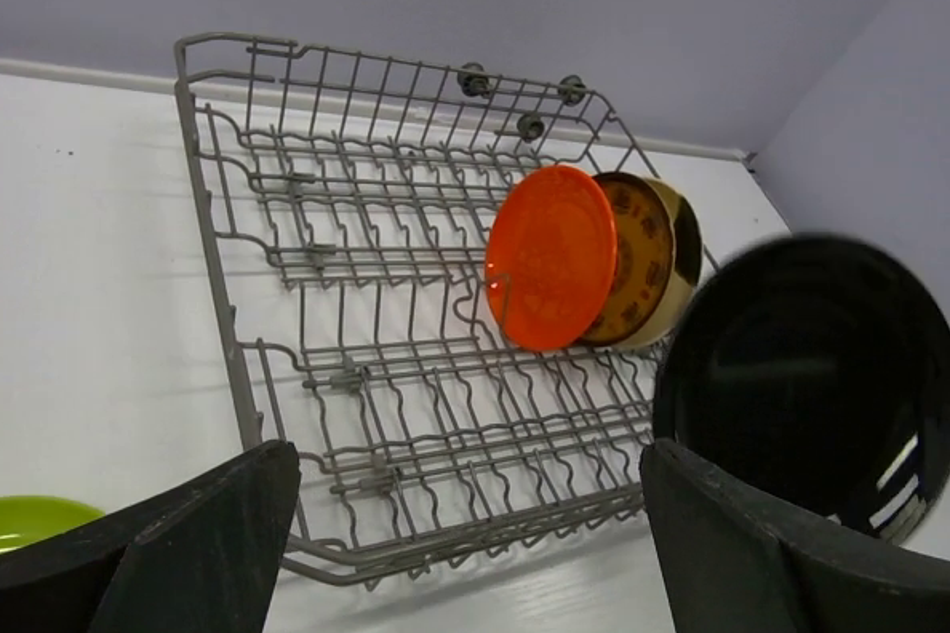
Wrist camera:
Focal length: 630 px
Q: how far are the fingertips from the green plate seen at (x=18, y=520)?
0.310 m

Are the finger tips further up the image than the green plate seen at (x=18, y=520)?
yes

